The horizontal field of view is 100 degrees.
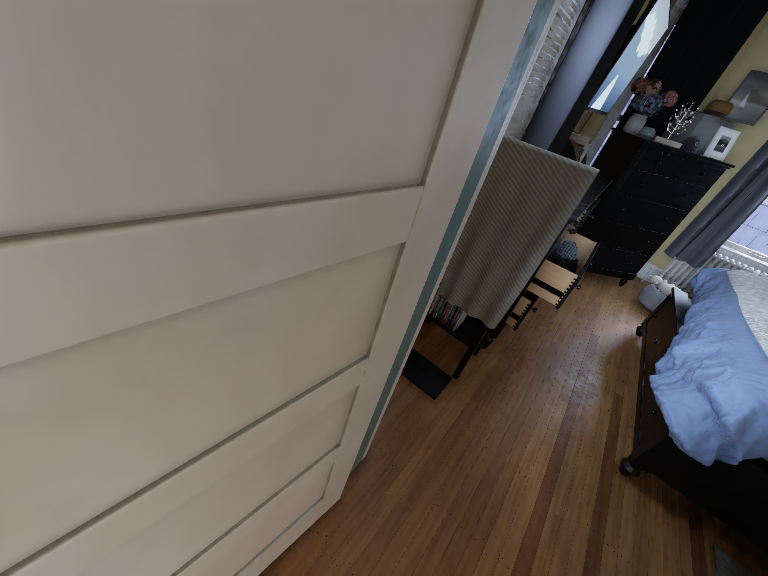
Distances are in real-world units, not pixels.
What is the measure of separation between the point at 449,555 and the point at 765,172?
3.993m

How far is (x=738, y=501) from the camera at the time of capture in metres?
1.387

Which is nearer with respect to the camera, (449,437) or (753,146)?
(449,437)

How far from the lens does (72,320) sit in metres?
0.228

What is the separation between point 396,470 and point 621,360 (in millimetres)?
2034

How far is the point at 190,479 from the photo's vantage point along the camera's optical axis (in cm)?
44.8

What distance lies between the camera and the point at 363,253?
0.432 m

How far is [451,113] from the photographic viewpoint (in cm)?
39.5

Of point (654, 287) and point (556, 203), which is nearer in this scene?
point (556, 203)

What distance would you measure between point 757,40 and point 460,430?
4.107 m

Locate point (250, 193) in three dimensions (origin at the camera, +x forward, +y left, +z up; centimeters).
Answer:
(28.0, 11.5, 8.1)

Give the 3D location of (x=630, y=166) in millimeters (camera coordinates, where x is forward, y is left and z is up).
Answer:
(2670, -2025, 998)

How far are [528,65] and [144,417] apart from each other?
0.751m

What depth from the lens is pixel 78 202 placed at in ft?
0.662

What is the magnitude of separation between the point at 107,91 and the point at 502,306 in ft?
4.632

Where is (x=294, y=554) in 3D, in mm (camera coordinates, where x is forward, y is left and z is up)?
(1110, 306, -910)

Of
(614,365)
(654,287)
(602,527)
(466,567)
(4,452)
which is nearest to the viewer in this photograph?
(4,452)

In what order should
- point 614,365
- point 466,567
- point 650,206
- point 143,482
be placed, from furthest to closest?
point 650,206 > point 614,365 > point 466,567 > point 143,482

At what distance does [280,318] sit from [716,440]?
68.95 inches

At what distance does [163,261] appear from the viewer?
25.0 centimetres

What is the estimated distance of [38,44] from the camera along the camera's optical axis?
6.19 inches

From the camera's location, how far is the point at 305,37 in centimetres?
24.0

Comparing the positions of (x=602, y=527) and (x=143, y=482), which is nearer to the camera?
(x=143, y=482)
